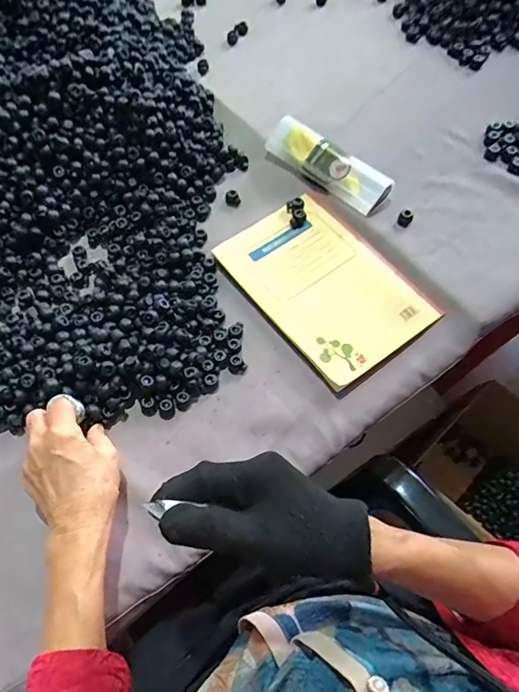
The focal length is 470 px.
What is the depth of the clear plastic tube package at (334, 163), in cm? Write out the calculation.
Edge pixels: (273, 131), (384, 201)
Real size ≈ 14.8 cm
Size in the image = √((384 - 273)² + (201 - 131)²) = 131 px
Depth = focal length × real size / size in the image = 470 × 14.8 / 131 = 53.1 cm
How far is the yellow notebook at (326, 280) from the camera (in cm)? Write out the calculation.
Edge pixels: (263, 218), (391, 356)
Real size ≈ 19.3 cm
Size in the image = √((391 - 263)² + (356 - 218)²) = 188 px
Depth = focal length × real size / size in the image = 470 × 19.3 / 188 = 48.2 cm
